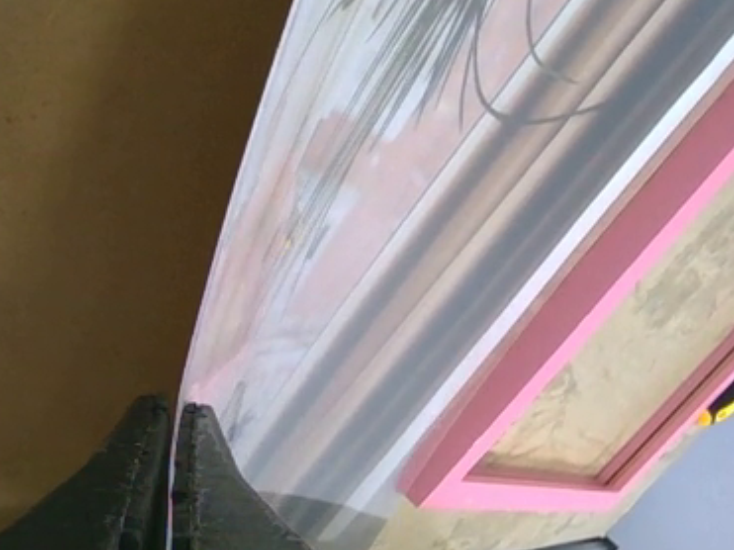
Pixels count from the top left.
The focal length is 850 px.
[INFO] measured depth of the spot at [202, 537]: 8.3 cm
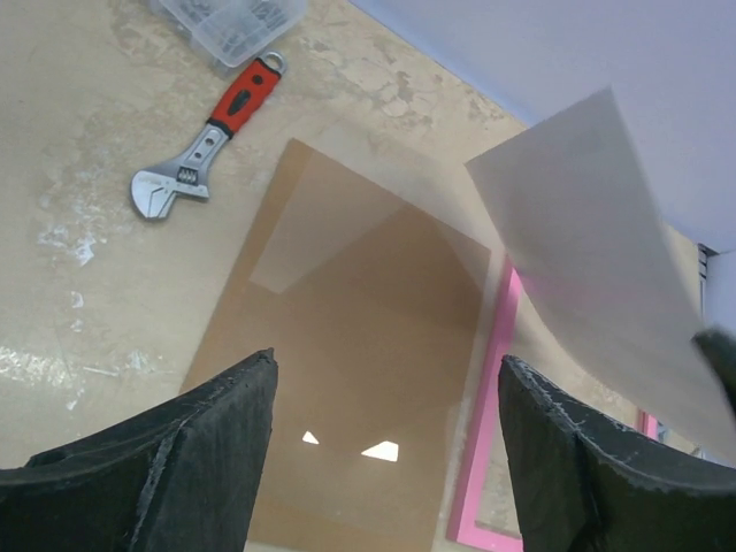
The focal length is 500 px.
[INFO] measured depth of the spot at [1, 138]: 45.1 cm
